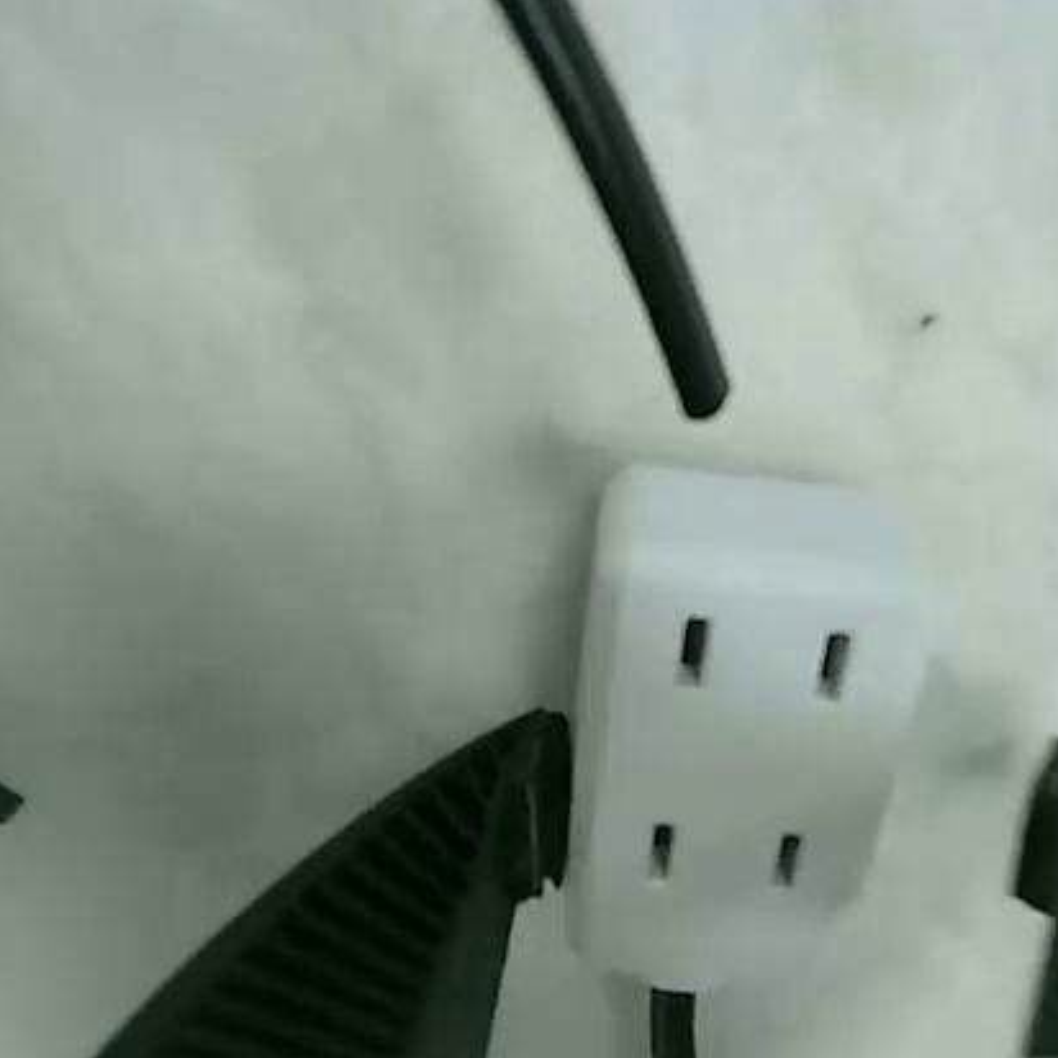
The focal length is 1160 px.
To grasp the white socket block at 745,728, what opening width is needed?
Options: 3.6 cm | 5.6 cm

3.6 cm

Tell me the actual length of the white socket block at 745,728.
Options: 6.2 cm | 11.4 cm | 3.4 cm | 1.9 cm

6.2 cm

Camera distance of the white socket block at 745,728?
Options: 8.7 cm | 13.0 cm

13.0 cm

